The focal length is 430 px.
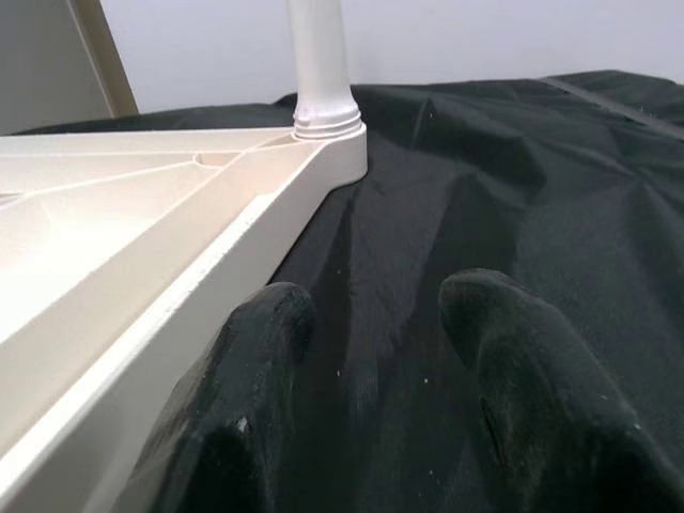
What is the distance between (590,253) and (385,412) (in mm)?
122

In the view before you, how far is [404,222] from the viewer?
23.8cm

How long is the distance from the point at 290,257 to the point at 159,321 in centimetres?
10.5

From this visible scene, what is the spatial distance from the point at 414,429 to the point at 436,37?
0.56m

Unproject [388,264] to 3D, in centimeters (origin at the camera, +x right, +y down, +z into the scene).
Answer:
(2.2, 0.6, 20.5)

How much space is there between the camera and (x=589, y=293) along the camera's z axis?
168 mm

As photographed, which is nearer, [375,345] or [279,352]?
[279,352]

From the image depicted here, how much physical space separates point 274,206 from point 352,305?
0.185 feet

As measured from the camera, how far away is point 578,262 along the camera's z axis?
0.608ft

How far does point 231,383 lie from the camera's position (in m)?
0.06

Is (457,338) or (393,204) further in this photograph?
(393,204)

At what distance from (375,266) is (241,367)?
0.14 meters

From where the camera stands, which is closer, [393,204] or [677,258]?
[677,258]

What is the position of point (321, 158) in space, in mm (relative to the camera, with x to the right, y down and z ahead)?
(-13, -57, 264)

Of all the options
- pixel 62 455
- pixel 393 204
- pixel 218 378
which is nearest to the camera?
pixel 218 378

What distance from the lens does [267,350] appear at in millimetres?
69

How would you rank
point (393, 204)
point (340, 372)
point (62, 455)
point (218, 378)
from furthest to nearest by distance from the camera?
point (393, 204) > point (340, 372) > point (62, 455) > point (218, 378)

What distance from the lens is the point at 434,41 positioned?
56.7 centimetres

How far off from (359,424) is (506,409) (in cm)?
6.7

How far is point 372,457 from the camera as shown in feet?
0.39

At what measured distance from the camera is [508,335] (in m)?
0.07

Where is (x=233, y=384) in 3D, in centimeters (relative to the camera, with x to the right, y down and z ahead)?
(-1.5, 1.9, 6.2)

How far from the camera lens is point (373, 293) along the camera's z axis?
7.37 inches
